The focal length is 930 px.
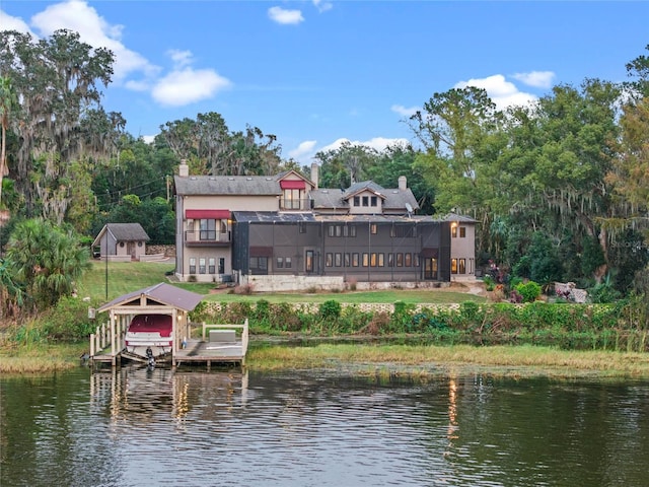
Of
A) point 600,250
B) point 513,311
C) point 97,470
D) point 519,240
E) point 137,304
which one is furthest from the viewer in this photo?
point 519,240

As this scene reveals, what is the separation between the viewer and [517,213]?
7825 cm

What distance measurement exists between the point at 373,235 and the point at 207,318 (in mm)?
23176

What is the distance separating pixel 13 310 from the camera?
46938 mm

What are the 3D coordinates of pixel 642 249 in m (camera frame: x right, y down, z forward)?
(22.12, 0.39, 64.50)

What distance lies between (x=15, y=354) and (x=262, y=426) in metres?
17.2

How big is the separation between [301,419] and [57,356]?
16404mm

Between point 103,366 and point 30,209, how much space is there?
40.2 meters

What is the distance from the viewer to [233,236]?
73.7 metres

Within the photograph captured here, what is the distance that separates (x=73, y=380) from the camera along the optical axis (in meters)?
35.9

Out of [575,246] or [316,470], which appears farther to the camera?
[575,246]

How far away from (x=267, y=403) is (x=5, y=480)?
35.7ft

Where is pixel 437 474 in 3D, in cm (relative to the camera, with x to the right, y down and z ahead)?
(283, 578, 2322)

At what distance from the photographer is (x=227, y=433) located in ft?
89.0

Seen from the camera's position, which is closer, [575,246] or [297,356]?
[297,356]

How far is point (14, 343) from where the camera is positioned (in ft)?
140

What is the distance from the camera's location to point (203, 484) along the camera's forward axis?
2214 cm

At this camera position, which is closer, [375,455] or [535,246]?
[375,455]

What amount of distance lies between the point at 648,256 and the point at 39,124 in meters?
48.8

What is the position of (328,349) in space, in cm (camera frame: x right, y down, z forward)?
(17, 504, 4406)

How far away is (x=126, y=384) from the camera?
116ft

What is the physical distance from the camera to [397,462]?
24328 mm

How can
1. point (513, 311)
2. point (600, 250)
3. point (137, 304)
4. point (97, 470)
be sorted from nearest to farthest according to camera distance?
point (97, 470), point (137, 304), point (513, 311), point (600, 250)
